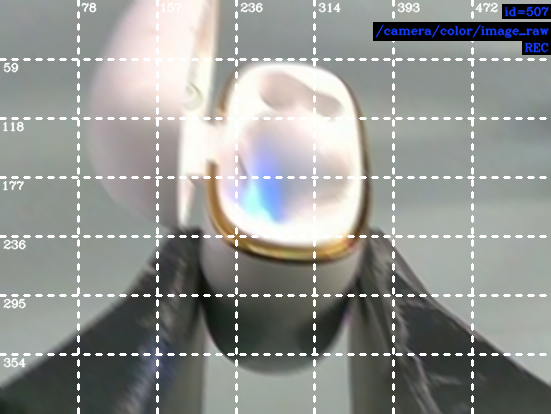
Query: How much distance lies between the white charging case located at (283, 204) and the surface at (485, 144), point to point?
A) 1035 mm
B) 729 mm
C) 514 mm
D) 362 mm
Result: C
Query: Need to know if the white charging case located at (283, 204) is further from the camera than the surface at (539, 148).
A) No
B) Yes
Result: A
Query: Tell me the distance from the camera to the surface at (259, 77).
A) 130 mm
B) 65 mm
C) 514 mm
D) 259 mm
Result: A
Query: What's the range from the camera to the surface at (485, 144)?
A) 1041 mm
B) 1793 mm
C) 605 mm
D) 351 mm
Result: C
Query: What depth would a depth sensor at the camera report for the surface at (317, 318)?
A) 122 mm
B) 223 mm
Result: A
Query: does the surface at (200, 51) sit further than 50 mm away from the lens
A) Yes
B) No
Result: A
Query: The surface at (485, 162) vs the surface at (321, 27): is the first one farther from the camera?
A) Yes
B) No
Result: B
